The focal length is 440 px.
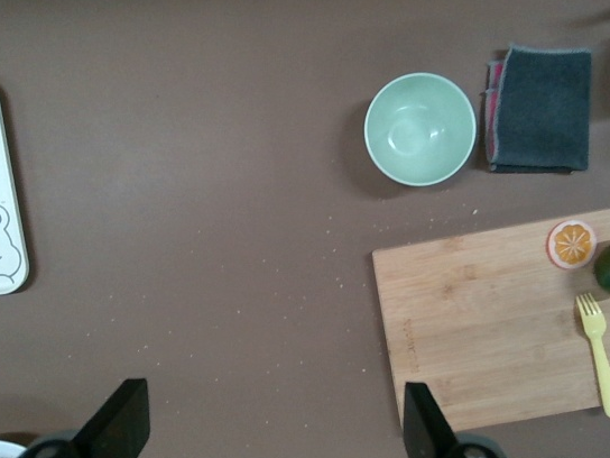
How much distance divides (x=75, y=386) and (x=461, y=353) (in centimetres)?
48.7

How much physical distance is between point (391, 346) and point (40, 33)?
22.33 inches

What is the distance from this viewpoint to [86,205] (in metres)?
0.535

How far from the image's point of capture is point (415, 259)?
1.693 feet

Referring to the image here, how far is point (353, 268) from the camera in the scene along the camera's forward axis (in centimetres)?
53.1

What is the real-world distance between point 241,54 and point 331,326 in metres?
0.346

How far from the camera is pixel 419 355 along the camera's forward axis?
0.521 m

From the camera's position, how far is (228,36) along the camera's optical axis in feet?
1.697

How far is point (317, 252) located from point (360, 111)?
17.6cm

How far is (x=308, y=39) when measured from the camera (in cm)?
51.5

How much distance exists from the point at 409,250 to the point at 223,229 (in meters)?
0.226

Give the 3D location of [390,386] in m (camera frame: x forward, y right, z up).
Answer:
(0.539, 0.108, -0.198)

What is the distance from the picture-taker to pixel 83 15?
1.707 ft

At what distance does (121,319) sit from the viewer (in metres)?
0.544

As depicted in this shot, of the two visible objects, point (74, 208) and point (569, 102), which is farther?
point (74, 208)

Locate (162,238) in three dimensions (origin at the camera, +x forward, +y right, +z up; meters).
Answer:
(0.535, -0.176, -0.012)

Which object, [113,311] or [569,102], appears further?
[113,311]

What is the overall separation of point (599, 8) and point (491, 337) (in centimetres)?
40.7

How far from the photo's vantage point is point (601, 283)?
0.485 metres

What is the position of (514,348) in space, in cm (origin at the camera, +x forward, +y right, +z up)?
(51.8, 25.3, -14.5)

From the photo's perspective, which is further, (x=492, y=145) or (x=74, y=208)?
(x=74, y=208)
